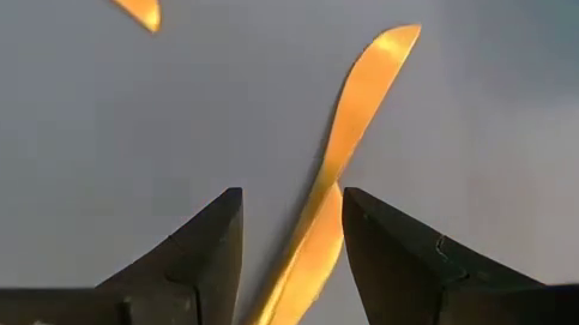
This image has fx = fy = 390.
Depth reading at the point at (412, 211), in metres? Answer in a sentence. It's about 0.161 meters away.
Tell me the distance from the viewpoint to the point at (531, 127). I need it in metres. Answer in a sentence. I'd estimate 0.172 meters.
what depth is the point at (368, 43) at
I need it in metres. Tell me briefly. Close to 0.150 meters.
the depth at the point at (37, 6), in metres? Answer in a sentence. The camera is 0.121 meters from the point at (37, 6).
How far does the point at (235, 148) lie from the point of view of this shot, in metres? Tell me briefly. Somewhere near 0.141 meters.
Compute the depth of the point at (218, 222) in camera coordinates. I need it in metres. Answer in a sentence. It's 0.081 meters away.
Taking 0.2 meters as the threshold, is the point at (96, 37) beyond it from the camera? no
